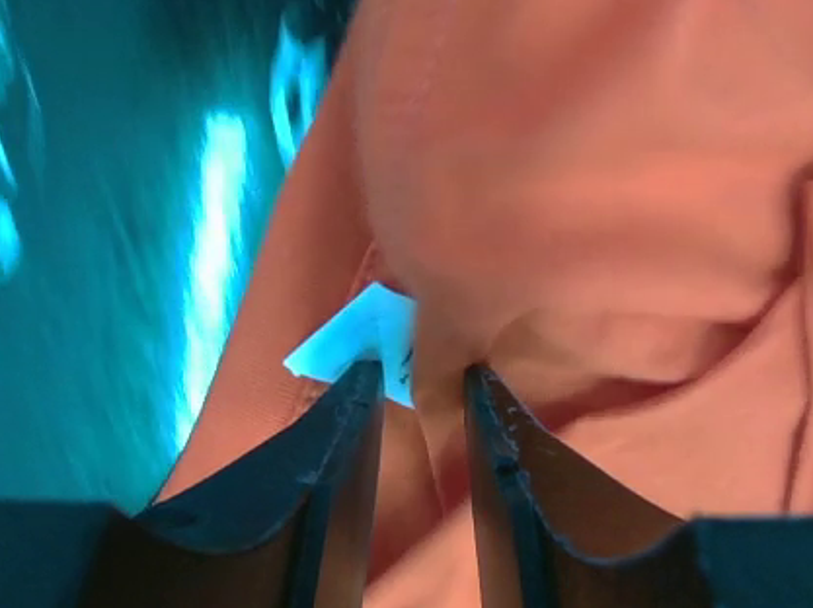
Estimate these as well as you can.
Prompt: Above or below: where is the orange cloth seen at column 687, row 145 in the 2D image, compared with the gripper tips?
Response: above

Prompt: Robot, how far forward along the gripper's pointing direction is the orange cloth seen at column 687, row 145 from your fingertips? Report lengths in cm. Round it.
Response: about 2cm

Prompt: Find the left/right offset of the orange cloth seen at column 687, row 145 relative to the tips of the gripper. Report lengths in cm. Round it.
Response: right 5cm

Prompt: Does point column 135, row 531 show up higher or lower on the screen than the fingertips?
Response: lower

